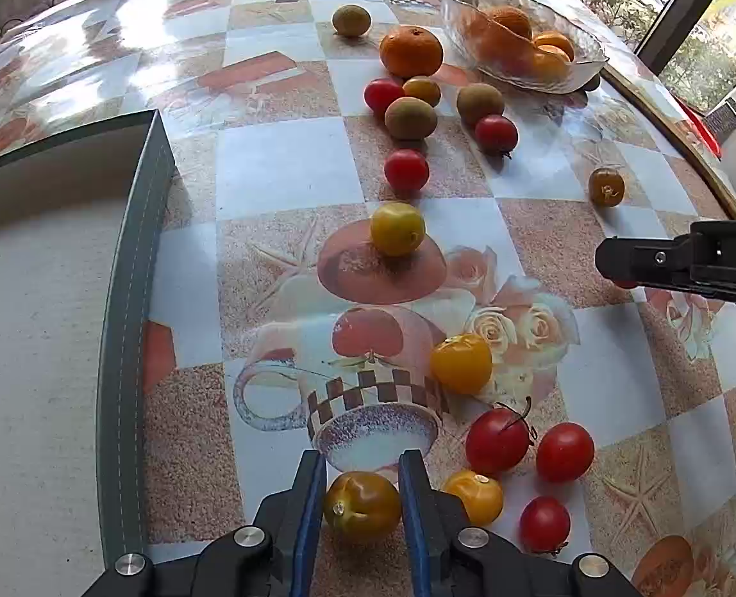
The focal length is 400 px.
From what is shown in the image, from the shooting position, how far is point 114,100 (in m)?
0.196

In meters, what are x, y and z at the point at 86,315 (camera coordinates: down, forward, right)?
(0.002, 0.134, -0.116)

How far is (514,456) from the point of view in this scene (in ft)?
0.394

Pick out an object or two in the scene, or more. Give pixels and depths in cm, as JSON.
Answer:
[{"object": "grey box", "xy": [130, 319], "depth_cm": 11.9}, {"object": "orange-green tomato", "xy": [361, 504], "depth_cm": 10.0}]

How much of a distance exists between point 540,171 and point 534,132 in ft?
0.123

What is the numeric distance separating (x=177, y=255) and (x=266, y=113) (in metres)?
0.097

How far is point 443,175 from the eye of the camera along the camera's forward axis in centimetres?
18.9

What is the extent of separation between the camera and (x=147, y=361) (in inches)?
5.24

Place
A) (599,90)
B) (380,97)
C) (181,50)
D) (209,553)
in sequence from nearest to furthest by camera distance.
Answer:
(209,553), (380,97), (181,50), (599,90)

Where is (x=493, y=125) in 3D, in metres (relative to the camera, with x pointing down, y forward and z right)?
(-0.093, 0.188, 0.065)

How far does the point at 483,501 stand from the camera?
0.362ft

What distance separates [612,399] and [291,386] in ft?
0.458

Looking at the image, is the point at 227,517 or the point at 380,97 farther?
the point at 380,97

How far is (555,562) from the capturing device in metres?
0.065

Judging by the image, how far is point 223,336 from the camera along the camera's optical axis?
0.463ft

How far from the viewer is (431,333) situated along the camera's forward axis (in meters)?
0.152

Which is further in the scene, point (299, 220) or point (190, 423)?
point (299, 220)
